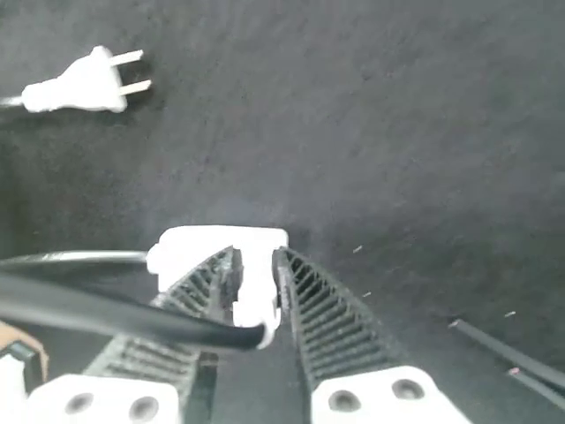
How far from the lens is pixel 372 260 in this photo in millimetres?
167

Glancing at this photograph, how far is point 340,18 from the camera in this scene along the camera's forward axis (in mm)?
163

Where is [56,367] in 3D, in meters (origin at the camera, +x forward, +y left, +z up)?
(0.188, 0.104, -0.075)

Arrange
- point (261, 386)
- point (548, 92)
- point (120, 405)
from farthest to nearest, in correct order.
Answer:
1. point (261, 386)
2. point (548, 92)
3. point (120, 405)

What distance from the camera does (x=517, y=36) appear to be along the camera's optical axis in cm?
15.5

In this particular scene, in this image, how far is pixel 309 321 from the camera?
98mm

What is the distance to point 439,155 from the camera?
161 millimetres

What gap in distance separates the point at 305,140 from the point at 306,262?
0.064 meters

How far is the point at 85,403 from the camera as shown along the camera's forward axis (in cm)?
7.5

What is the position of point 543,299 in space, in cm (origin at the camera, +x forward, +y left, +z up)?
(16.0, -10.6, -3.7)

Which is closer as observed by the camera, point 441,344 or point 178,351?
point 178,351

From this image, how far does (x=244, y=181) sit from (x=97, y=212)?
0.226 ft

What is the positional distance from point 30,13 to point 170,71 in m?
0.071

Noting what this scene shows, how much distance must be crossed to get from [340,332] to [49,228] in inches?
5.95

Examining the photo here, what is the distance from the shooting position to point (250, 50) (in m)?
0.168

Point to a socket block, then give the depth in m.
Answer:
(199,243), 0.166 m

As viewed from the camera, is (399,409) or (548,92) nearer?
(399,409)

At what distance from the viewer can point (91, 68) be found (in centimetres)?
16.4
